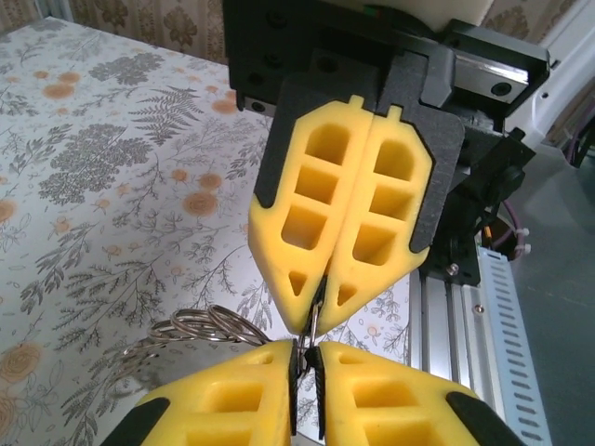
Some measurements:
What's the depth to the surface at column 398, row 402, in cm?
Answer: 7.2 cm
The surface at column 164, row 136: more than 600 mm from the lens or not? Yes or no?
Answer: no
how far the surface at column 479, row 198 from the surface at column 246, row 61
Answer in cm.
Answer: 35.8 cm
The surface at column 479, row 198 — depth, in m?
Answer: 0.404 m
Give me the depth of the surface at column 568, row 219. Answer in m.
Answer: 0.533 m
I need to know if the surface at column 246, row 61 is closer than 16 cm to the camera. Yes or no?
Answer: yes
